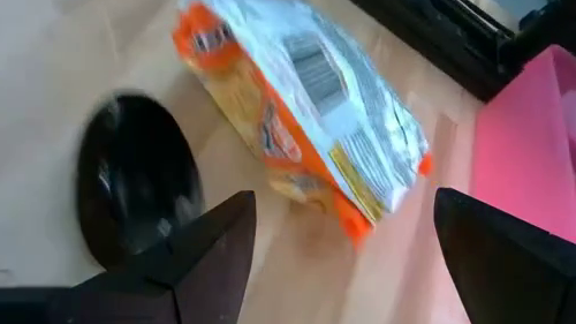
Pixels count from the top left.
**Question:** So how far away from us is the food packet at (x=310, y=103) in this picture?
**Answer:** Approximately 126 mm.

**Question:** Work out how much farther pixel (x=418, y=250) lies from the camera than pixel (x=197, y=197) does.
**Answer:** 50 mm more distance.

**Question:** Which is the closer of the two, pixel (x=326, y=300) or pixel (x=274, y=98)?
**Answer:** I'd say pixel (x=274, y=98).

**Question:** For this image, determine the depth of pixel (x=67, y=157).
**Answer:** The camera is 142 mm from pixel (x=67, y=157).

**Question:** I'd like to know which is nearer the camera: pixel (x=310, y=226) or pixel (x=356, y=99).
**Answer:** The closer one is pixel (x=356, y=99).

